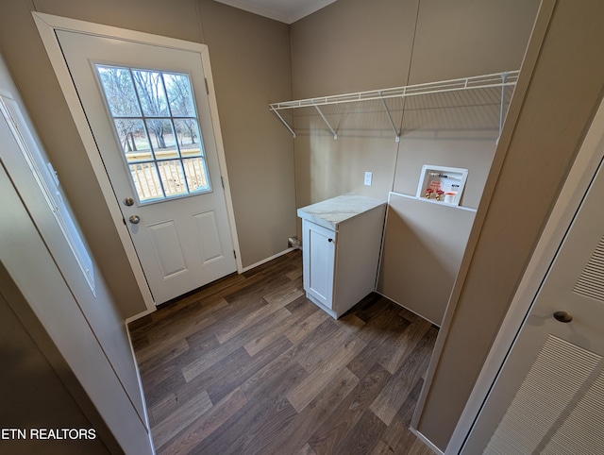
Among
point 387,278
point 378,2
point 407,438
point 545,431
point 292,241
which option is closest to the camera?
point 545,431

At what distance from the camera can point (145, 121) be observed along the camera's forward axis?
1.67m

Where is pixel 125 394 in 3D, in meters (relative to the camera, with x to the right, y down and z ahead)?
(-0.73, 0.69, 0.94)

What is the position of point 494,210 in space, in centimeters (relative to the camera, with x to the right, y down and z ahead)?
(60, -5, 71)

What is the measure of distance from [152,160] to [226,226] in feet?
2.77

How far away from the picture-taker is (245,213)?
2432mm

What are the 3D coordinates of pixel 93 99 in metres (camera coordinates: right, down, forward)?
(-1.35, -0.83, 1.47)

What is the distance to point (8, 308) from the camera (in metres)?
0.42

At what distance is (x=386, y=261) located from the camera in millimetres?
2045

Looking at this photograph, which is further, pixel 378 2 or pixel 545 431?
pixel 378 2

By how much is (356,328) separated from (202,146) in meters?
2.01

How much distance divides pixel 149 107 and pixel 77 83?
38 centimetres

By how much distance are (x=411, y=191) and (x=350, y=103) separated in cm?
91

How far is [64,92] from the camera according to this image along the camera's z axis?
138 centimetres

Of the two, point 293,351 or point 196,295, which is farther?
point 196,295

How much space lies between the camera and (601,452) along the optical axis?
2.29 feet

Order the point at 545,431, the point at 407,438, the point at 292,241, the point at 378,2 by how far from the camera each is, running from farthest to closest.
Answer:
the point at 292,241, the point at 378,2, the point at 407,438, the point at 545,431

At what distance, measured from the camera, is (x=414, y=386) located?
1422 mm

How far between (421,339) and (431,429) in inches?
26.5

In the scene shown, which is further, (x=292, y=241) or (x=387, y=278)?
(x=292, y=241)

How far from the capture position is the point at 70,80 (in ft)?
4.53

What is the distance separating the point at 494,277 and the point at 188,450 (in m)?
1.63

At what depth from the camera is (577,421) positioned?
28.5 inches
